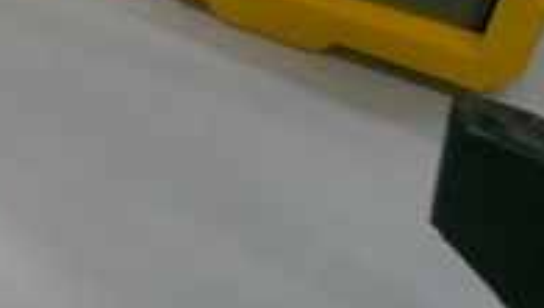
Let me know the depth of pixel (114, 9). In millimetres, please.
About 284 millimetres from the camera.
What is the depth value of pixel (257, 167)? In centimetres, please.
22 centimetres or so.
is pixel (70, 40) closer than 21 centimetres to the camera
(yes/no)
no
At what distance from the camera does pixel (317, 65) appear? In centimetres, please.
Estimated at 27 centimetres.
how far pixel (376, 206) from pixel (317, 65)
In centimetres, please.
Roughly 8 centimetres.
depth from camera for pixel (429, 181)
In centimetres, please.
I'd say 22 centimetres.
